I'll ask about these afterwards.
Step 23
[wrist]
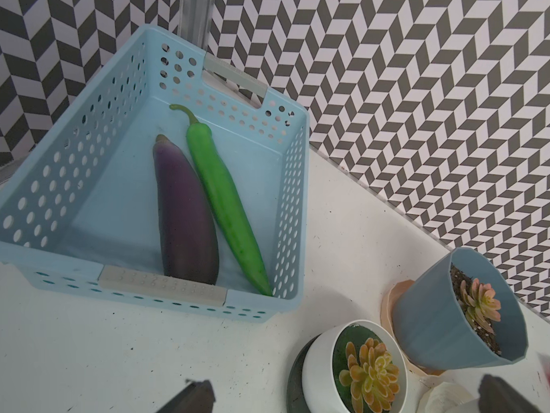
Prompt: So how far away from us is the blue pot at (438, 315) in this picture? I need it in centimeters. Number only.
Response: 27.3

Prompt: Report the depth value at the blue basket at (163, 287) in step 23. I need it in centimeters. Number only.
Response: 21.6

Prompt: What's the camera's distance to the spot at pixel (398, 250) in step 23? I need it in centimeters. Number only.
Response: 47.7

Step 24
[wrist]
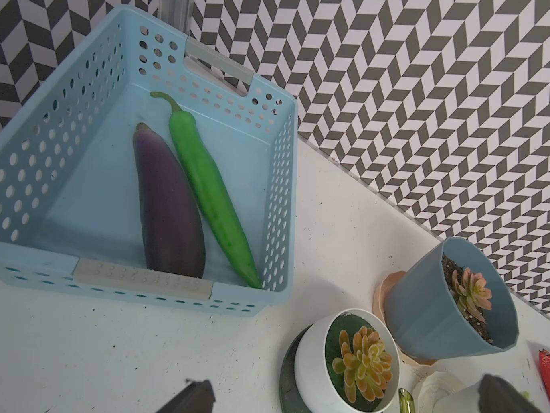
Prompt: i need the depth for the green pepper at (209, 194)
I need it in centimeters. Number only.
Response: 34.7

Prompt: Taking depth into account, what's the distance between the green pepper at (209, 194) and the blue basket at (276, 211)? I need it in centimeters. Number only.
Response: 8.1

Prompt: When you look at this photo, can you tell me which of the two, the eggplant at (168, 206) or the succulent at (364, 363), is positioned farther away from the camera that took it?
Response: eggplant

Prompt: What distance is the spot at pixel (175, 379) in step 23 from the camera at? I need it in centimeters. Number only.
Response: 25.9

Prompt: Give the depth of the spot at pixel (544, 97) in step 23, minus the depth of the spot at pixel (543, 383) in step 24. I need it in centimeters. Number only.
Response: -7.4

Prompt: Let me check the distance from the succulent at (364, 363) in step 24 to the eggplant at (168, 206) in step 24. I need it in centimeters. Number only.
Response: 24.7

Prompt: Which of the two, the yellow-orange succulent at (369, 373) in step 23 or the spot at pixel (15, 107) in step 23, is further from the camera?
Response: spot at pixel (15, 107) in step 23

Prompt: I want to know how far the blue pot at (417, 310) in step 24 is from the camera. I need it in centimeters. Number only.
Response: 29.1

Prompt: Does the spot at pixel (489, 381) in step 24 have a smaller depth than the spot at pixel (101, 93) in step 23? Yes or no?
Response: yes

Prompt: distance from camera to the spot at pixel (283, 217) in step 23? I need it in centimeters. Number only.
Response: 37.2

